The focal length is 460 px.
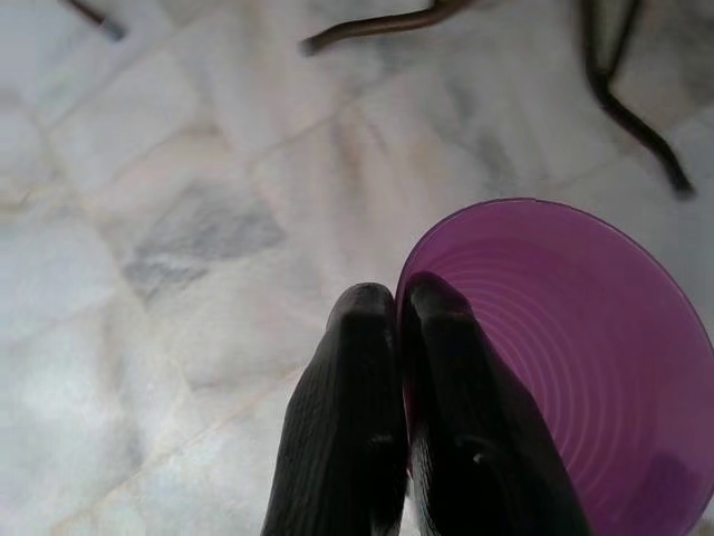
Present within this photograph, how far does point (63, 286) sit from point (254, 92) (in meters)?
0.466

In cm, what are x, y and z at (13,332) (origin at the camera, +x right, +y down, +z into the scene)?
(-58.2, 10.4, 75.2)

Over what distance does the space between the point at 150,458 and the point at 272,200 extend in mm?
447

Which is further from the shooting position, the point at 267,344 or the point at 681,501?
the point at 267,344

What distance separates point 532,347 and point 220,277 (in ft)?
2.147

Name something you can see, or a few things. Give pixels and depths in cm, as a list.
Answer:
- marble floor (167, 222): 75.8 cm
- purple cup (568, 359): 13.0 cm

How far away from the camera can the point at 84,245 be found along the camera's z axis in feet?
2.520

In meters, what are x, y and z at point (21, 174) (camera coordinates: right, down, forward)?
(-0.607, -0.169, 0.801)

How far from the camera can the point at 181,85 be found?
2.654ft

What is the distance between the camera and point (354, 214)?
0.740 m

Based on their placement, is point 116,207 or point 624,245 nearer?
point 624,245

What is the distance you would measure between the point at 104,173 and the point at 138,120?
0.370 feet

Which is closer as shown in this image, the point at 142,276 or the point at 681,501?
the point at 681,501

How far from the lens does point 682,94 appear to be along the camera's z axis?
0.800 m

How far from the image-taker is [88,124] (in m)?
0.807

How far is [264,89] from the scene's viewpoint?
802mm

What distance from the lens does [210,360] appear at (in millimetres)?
708

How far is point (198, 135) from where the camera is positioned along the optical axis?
791 millimetres
